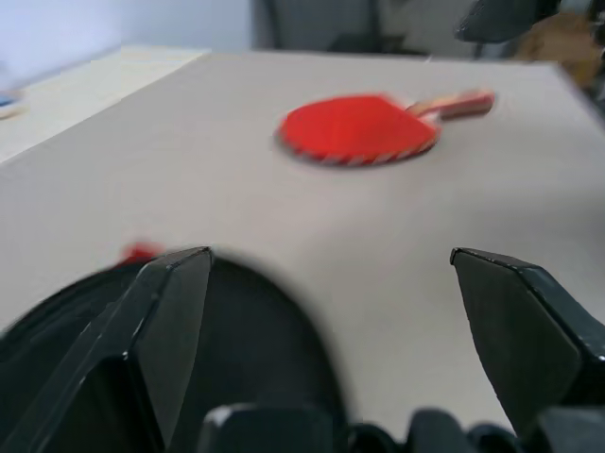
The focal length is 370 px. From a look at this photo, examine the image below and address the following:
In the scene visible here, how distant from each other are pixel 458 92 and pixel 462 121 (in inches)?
3.88

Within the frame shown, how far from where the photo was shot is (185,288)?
0.082 meters

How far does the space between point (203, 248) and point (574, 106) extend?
531 millimetres

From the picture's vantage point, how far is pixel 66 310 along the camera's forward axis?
0.714ft

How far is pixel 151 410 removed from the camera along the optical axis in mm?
62

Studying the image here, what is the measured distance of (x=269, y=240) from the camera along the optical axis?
0.269 meters

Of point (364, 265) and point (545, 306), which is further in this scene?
point (364, 265)

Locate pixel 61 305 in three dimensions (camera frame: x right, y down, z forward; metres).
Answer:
(-0.144, 0.046, 0.221)

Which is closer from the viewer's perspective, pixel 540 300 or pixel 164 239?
pixel 540 300

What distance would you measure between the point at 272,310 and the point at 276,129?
0.890 ft

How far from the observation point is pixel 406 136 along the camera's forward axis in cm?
37.5

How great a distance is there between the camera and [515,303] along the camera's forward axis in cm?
7.5

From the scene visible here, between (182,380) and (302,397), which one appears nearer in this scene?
(182,380)

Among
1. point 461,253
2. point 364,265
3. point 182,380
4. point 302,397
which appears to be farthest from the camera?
point 364,265

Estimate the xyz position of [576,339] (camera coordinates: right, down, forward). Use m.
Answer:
(0.045, 0.018, 0.060)

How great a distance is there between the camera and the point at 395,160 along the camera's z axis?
0.363 m

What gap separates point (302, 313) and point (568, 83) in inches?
21.66

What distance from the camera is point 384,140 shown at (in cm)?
37.3

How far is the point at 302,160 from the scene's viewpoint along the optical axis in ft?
1.207

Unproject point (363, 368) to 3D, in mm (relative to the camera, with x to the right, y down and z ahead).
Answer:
(31, 70, 187)

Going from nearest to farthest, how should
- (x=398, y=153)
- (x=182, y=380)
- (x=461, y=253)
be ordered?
(x=182, y=380) < (x=461, y=253) < (x=398, y=153)

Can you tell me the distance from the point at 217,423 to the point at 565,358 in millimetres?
57

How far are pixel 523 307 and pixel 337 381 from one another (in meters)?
0.126
